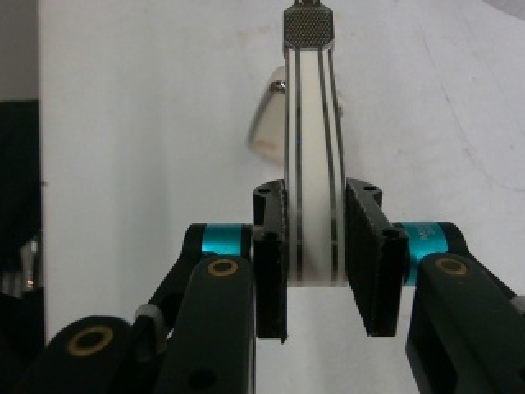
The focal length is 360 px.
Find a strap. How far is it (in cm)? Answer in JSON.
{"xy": [310, 163], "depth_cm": 8.8}
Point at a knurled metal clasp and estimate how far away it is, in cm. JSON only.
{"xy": [307, 27], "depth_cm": 10.4}
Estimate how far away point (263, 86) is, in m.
0.238
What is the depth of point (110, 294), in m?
0.199
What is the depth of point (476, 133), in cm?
22.4
